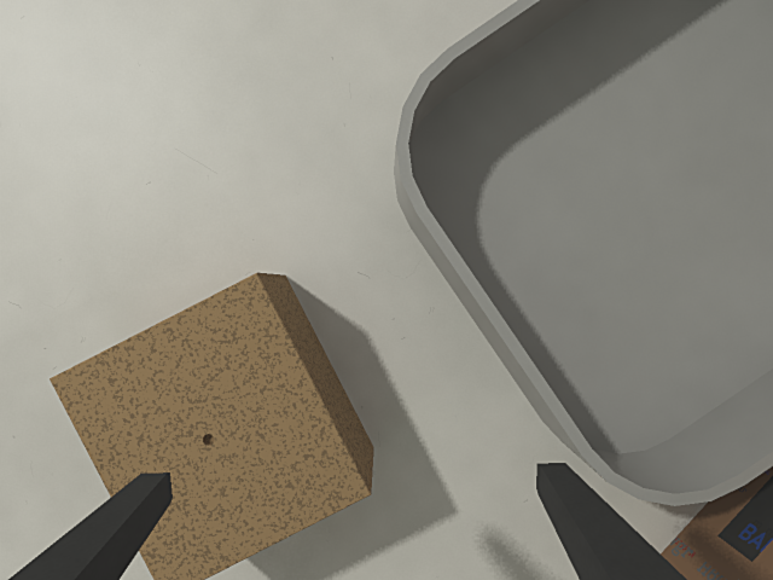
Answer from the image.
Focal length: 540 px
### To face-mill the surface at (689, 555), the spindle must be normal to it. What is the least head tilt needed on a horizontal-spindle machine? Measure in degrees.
0

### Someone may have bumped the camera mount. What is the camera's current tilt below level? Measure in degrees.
89

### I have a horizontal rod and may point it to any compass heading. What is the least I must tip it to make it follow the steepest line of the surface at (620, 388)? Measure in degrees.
0

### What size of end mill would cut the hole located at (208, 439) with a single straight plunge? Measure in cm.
0.5

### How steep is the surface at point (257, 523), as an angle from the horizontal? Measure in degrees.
0

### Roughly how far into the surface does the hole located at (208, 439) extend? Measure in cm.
0.3

